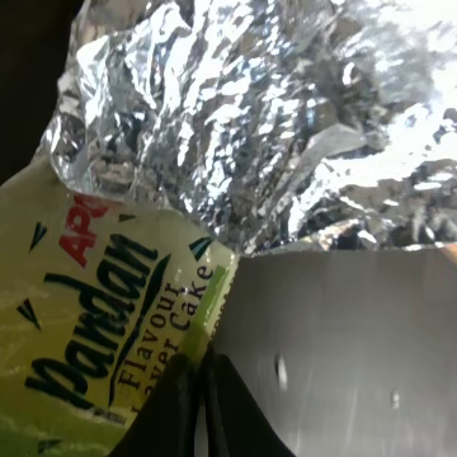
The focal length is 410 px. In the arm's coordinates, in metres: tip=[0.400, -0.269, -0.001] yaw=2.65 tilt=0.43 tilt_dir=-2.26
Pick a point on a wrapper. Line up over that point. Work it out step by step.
Wrapper: at (358, 125)
Where the gripper would land: (194, 369)
Error right in the picture ~ 0.036 m
Error up in the picture ~ 0.058 m
Picture right, in the arm's axes = (cos(yaw), sin(yaw)) = (cos(2.65), sin(2.65)) = (-0.882, 0.472)
Picture up, in the arm's axes = (-sin(yaw), cos(yaw)) = (-0.472, -0.882)
Move = error right * picture right + error up * picture up = 0.036 * (-0.882, 0.472) + 0.058 * (-0.472, -0.882) = (-0.059, -0.034) m
Goal = tip + move = (0.400, -0.269) + (-0.059, -0.034) = (0.341, -0.303) m
Distance to move = sqrt((-0.059)**2 + (-0.034)**2) = 0.068 m
Lined up already (within 0.02 m)? 0.068 >= 0.02, so no
